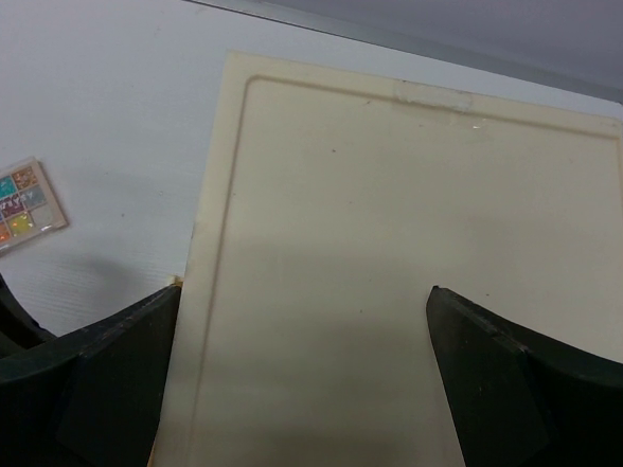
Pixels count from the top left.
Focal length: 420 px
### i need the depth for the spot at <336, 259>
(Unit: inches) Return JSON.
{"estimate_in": 6.1}

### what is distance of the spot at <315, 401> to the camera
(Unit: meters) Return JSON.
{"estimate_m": 0.146}

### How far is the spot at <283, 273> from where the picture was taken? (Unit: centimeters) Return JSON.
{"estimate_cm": 15.0}

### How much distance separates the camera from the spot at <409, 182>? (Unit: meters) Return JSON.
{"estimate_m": 0.161}

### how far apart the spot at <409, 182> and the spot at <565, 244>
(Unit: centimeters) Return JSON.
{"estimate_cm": 6.5}

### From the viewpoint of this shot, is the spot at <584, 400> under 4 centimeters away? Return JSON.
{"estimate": false}

